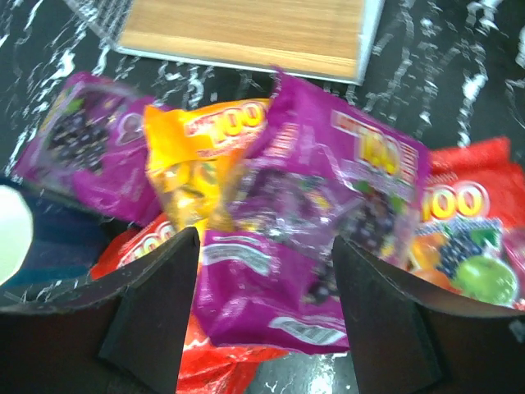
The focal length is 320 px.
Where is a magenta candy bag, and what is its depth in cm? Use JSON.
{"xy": [326, 172], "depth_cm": 17.5}
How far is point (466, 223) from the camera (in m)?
0.231
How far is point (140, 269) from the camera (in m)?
0.101
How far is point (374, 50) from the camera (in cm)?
33.4
